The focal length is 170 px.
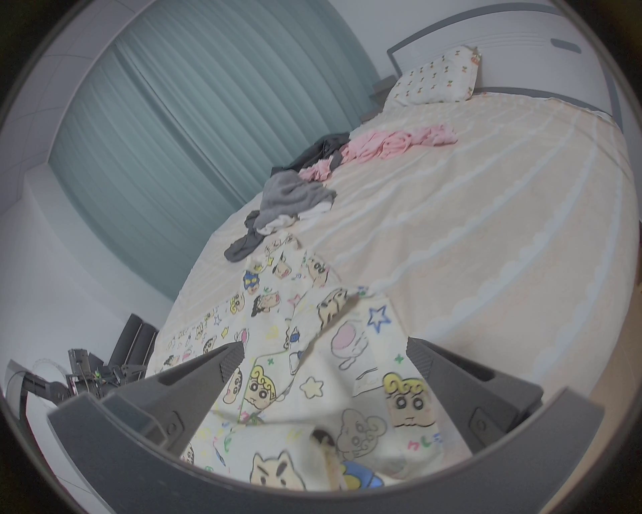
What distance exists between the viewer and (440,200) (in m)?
0.214

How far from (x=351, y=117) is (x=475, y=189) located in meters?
1.630

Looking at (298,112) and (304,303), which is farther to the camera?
(298,112)

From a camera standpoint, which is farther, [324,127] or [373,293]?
[324,127]

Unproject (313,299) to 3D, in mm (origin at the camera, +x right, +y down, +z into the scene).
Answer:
(-9, 50, 204)

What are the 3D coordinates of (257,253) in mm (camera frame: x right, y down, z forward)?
(-169, -11, 447)

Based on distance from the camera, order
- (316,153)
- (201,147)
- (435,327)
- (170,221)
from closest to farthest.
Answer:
(435,327) < (316,153) < (201,147) < (170,221)

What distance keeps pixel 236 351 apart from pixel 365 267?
6.61 inches

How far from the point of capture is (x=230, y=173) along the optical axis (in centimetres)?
130.8

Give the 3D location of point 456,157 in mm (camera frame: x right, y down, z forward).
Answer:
(259, -190, 251)

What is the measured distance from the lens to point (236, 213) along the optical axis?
3.826 ft

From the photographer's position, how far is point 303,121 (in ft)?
4.010

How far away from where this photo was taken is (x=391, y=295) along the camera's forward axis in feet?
0.545

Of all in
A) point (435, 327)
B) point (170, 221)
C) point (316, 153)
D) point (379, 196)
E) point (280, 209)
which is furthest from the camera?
point (170, 221)

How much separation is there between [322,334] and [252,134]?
5.196 ft

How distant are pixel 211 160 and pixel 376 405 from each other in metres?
1.738

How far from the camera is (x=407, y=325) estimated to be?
5.43 inches

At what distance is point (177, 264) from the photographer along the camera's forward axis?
5.355 ft

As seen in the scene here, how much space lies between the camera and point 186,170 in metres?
1.180

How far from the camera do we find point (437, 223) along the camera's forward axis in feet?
0.637

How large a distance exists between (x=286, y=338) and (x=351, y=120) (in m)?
1.793

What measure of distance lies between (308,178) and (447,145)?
40.6cm

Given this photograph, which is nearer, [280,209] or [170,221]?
[280,209]
